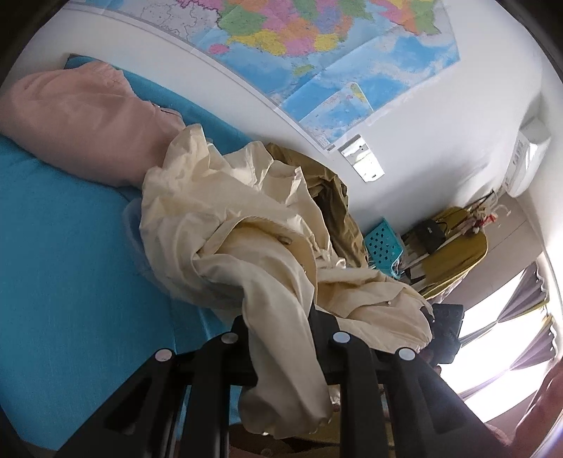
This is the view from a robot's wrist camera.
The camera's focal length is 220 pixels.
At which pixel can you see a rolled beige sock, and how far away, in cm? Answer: Rolled beige sock not visible.
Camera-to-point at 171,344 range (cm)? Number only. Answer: 16.9
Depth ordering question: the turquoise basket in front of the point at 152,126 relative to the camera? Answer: No.
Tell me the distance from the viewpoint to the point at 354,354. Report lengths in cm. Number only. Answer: 6.6
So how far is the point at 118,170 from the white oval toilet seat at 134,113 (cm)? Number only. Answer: Not in this picture.
